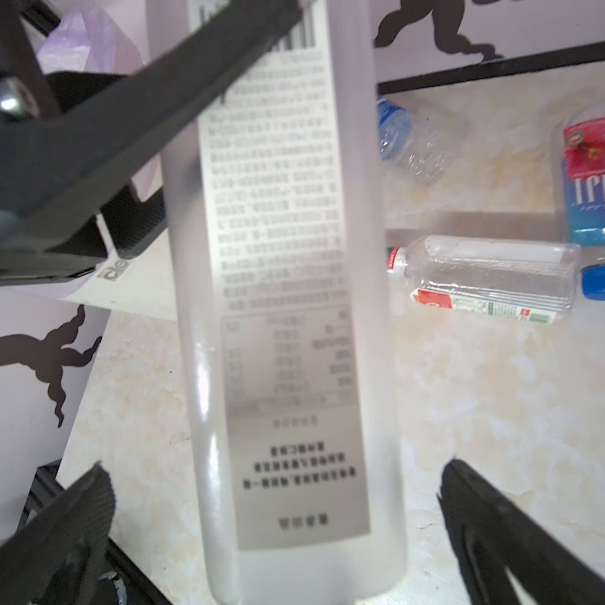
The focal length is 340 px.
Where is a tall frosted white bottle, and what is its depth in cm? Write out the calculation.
Location: (270, 177)
Edge pixels: (178, 312), (388, 298)
Size in pixels = √((388 - 178)² + (312 - 298)²) = 210 px
Physical size ≈ 5.3 cm
Distance from the camera = focal length × physical size / size in pixels = 340 × 5.3 / 210 = 8.6 cm
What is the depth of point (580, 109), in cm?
35.4
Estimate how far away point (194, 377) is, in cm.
8.5
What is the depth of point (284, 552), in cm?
8.3
